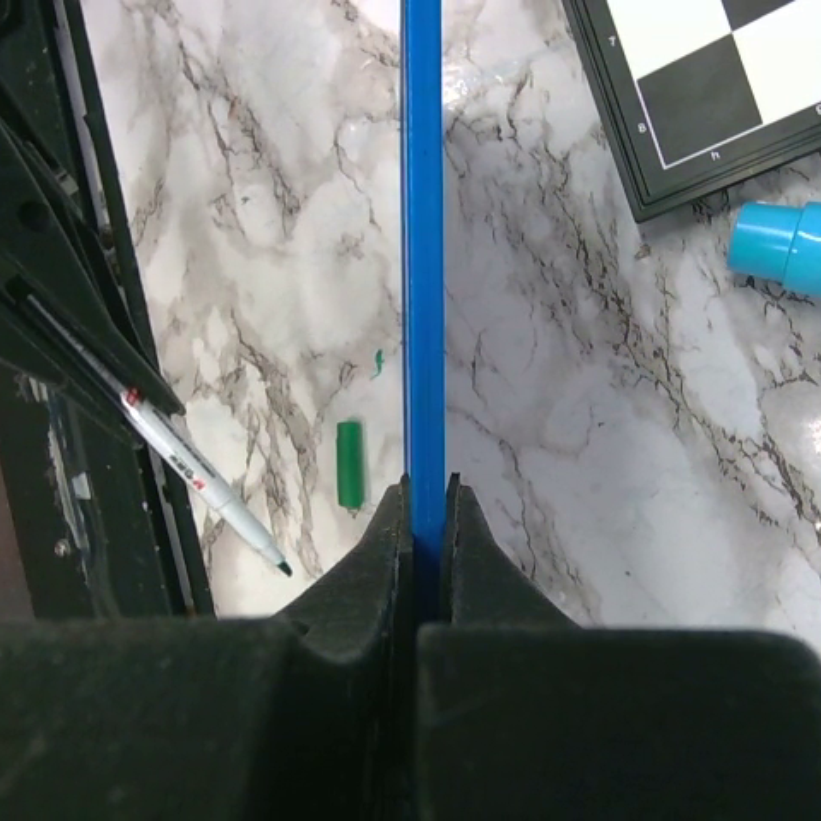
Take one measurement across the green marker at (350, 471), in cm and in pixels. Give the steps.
Actual size ≈ 4.4 cm
Opposite edges: (350, 419), (350, 508)
Size in pixels = 508 - 419 = 89 px
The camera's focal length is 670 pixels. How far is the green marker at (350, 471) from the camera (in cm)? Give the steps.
Distance = focal length × actual size / size in pixels = 670 × 4.4 / 89 = 33.1 cm
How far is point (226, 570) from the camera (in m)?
0.376
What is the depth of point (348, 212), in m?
0.329
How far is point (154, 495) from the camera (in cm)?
40.2
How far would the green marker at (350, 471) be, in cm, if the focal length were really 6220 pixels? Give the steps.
Distance = focal length × actual size / size in pixels = 6220 × 4.4 / 89 = 307.5 cm
